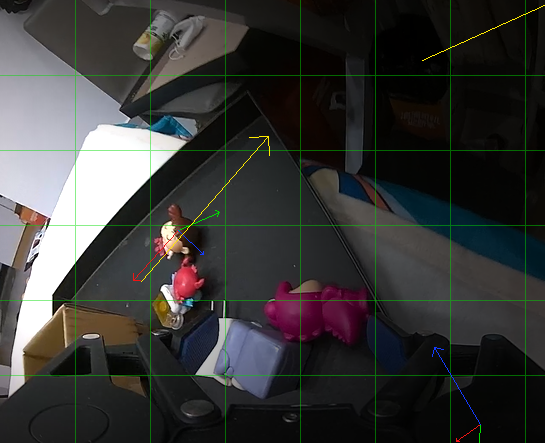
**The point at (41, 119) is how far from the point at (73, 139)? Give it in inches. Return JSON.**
{"estimate_in": 8.4}

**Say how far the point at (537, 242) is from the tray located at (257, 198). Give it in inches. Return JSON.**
{"estimate_in": 8.7}

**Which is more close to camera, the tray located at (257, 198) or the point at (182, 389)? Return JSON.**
{"estimate": "point at (182, 389)"}

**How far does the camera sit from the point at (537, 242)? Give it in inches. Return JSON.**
{"estimate_in": 6.1}

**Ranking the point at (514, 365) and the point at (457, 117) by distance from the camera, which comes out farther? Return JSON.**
{"estimate": "point at (457, 117)"}

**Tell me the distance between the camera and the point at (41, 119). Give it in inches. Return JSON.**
{"estimate_in": 45.9}

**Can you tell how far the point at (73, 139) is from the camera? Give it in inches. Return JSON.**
{"estimate_in": 52.2}

